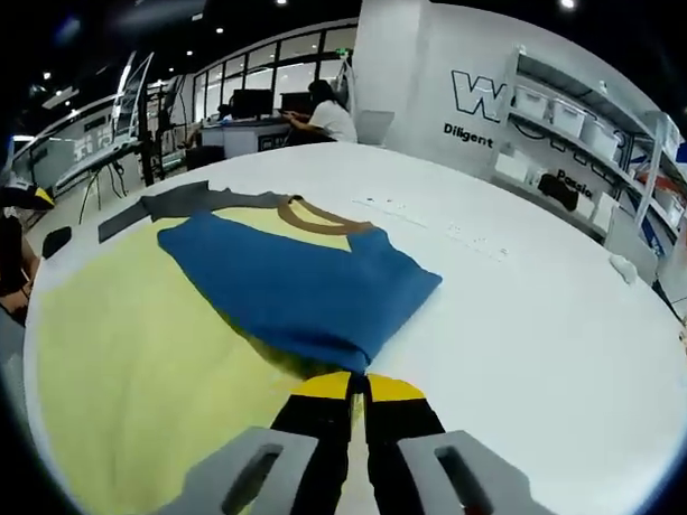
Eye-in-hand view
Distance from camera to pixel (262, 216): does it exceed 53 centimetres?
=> no
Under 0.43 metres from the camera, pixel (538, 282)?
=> yes
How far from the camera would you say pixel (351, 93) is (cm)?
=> 195.1 centimetres
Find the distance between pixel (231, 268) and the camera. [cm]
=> 20.2 centimetres
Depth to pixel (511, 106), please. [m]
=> 1.139 metres
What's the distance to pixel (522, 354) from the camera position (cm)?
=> 14.9 centimetres
